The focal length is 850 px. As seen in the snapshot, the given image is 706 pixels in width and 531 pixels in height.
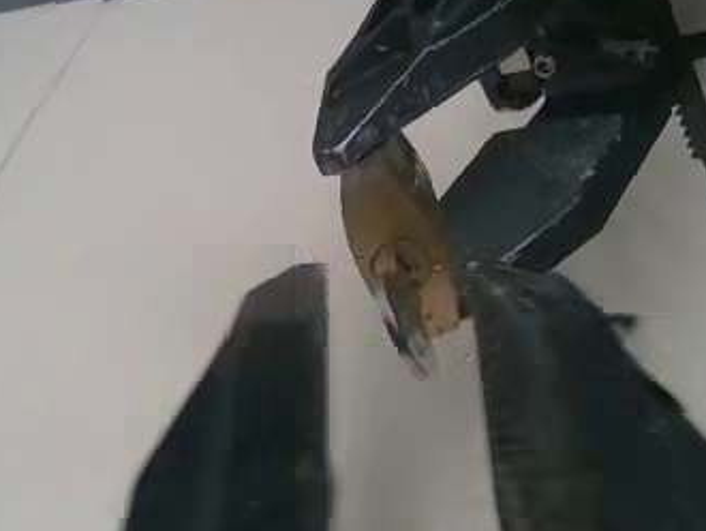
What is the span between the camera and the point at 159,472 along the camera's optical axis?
68 millimetres

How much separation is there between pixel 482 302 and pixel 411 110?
0.03 metres

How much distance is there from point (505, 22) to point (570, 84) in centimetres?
4.4

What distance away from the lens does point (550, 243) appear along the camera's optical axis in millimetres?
126

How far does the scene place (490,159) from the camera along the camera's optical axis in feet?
0.47

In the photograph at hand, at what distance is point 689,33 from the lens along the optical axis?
146 millimetres

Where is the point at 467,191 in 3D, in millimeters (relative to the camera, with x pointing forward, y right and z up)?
(140, 19, 12)

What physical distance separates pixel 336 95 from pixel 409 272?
27mm

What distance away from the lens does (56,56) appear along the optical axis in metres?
0.55

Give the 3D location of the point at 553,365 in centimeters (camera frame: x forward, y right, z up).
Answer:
(7.6, 1.8, -0.9)

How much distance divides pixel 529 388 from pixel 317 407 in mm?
19

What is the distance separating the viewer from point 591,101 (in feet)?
0.50

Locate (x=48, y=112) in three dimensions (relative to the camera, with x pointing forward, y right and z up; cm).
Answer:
(48.2, -17.7, 8.9)

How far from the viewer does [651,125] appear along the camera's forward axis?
14.6 cm

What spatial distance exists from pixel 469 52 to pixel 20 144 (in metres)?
0.39

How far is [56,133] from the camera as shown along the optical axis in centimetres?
45.9

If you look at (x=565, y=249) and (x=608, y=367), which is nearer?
(x=608, y=367)

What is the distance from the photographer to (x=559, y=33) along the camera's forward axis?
0.16 metres
